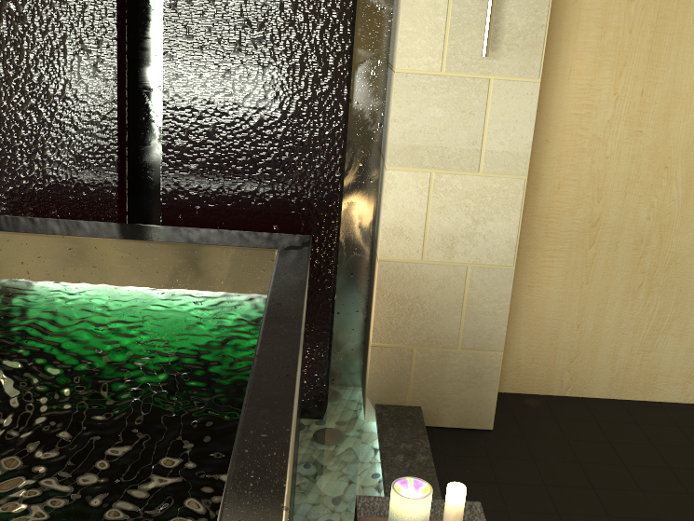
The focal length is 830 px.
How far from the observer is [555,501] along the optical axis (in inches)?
100

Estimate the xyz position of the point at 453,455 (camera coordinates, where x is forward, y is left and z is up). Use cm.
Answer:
(277, -36, -65)

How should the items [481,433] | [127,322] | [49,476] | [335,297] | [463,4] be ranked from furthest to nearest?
1. [335,297]
2. [481,433]
3. [463,4]
4. [127,322]
5. [49,476]

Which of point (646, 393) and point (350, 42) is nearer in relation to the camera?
point (350, 42)

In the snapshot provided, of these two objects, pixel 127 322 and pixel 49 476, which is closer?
pixel 49 476

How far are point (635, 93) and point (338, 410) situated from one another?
5.10 feet

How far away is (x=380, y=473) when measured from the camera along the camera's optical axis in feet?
8.56

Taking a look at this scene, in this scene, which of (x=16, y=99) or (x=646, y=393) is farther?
(x=646, y=393)

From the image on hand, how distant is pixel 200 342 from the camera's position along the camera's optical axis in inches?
76.1

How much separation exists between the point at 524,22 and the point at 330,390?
150 cm

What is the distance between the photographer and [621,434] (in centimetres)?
301

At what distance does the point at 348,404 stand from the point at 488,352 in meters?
0.56

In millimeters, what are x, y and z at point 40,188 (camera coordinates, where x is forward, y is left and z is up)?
(2690, 1000, 234)

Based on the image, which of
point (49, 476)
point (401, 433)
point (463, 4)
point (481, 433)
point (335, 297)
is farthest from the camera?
point (335, 297)

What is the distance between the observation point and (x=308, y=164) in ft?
8.80

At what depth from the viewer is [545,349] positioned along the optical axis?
127 inches

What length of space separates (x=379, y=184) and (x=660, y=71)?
1.07m

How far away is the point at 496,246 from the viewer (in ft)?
9.05

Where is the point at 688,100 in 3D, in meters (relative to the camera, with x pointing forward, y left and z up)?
(2.95, -1.22, 0.57)

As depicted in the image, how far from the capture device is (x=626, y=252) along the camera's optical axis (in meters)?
3.11

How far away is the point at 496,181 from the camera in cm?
269

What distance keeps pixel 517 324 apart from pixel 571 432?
1.48ft

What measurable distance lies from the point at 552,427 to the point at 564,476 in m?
0.34
